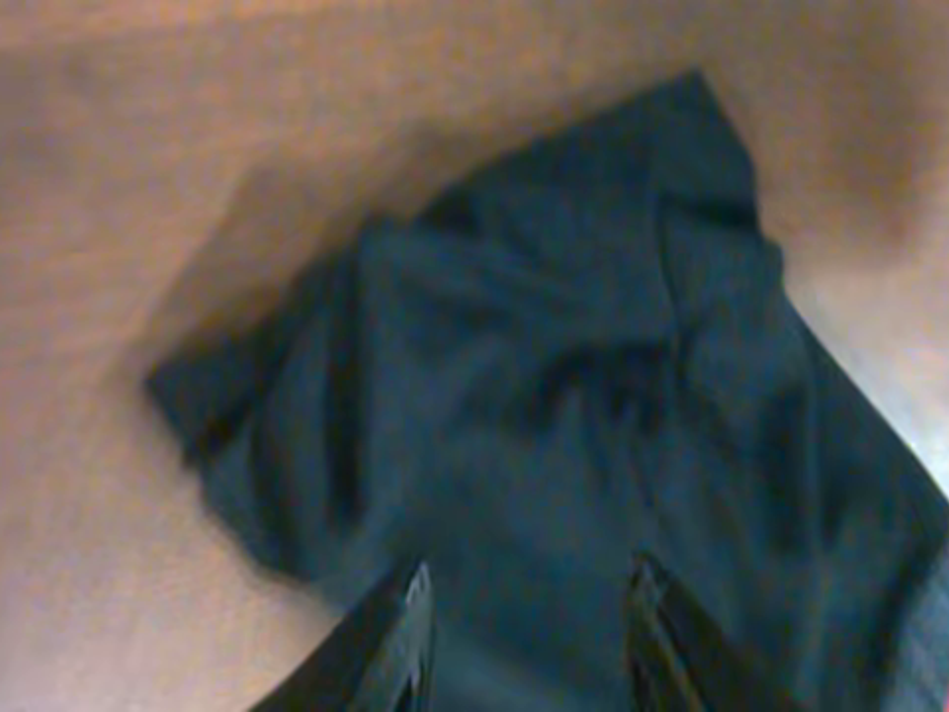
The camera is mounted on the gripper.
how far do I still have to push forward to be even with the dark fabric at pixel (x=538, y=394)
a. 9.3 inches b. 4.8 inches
b.
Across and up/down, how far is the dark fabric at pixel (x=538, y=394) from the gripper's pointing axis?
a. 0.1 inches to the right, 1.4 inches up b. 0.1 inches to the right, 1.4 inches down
b.
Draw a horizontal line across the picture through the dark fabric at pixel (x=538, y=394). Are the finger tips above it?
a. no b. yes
a.
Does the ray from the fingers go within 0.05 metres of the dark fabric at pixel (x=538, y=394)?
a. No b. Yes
b.
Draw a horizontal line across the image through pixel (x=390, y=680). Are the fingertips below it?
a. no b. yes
a.
